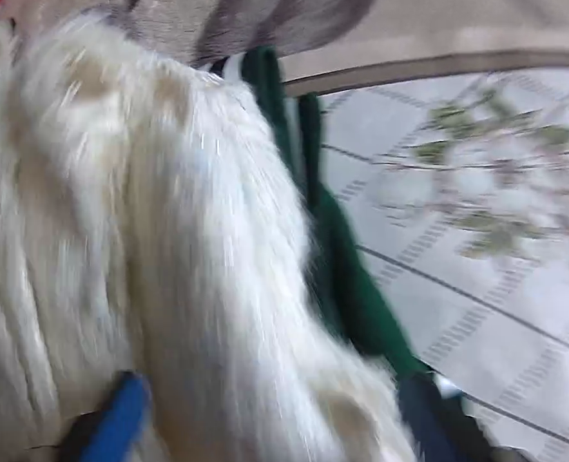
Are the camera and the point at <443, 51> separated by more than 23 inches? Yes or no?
No
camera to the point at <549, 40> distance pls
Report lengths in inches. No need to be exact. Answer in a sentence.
The distance between the camera and the point at <549, 40> comes out to 11 inches.
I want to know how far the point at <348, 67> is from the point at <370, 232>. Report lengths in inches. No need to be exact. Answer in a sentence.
From the point at <348, 67> to the point at <370, 232> it is 6 inches.
